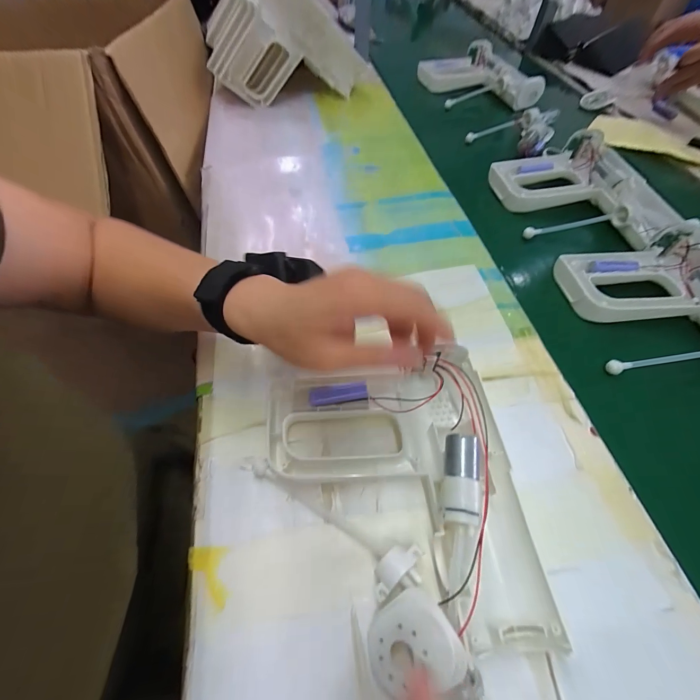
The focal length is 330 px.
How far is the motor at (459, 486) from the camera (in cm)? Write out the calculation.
Opposite edges: (464, 434), (460, 525)
Actual size ~ 6.3 cm
Size in pixels = sqrt((464 - 460)**2 + (525 - 434)**2) = 91 px
Distance = focal length * actual size / size in pixels = 330 * 6.3 / 91 = 22.8 cm
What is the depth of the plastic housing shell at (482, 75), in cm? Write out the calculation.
Opposite edges: (419, 61), (544, 89)
Actual size ~ 26.1 cm
Size in pixels = sqrt((544 - 419)**2 + (89 - 61)**2) = 128 px
Distance = focal length * actual size / size in pixels = 330 * 26.1 / 128 = 67.3 cm
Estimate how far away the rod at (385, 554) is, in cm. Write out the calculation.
Opposite edges: (265, 463), (403, 589)
Actual size ~ 13.6 cm
Size in pixels = sqrt((403 - 265)**2 + (589 - 463)**2) = 187 px
Distance = focal length * actual size / size in pixels = 330 * 13.6 / 187 = 24.0 cm
